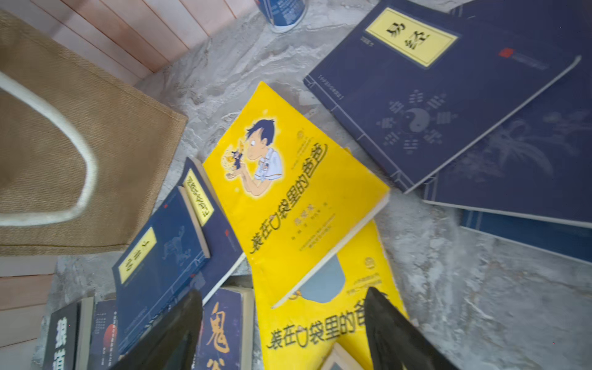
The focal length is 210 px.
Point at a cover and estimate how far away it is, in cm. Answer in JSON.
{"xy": [299, 194], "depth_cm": 21.7}
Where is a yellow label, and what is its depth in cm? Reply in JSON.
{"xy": [418, 40], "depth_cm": 20.9}
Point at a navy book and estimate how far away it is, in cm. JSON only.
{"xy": [426, 76], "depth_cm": 19.9}
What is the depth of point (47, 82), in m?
0.262
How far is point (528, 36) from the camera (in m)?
0.159
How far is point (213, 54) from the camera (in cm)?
41.5
